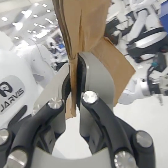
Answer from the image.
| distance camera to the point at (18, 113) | 334 millimeters |
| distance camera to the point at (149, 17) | 2517 millimeters |
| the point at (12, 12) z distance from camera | 5299 millimeters |
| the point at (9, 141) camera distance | 71 millimeters |
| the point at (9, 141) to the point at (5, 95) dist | 263 millimeters |
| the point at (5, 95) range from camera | 301 millimeters |
